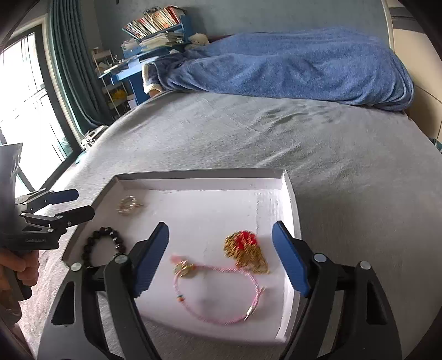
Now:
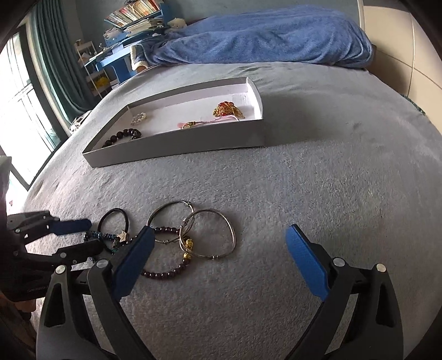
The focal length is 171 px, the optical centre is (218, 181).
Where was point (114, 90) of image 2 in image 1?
[117, 121]
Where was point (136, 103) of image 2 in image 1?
[128, 176]
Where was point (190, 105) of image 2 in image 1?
[195, 205]
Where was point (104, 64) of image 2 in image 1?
[119, 77]
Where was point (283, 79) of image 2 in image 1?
[327, 149]
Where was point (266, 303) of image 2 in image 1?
out of view
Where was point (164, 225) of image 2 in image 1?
out of view
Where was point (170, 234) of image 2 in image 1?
out of view
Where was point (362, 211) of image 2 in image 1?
out of view
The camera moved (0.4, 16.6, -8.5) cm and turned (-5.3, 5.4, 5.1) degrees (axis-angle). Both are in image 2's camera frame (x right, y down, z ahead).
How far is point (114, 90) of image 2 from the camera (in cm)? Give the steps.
In image 1: (117, 121)
Lens distortion: too large to triangulate
Depth by eye ≈ 57.3 cm
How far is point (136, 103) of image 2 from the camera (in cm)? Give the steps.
In image 1: (128, 176)
Lens distortion: too large to triangulate
Depth by eye ≈ 33.6 cm
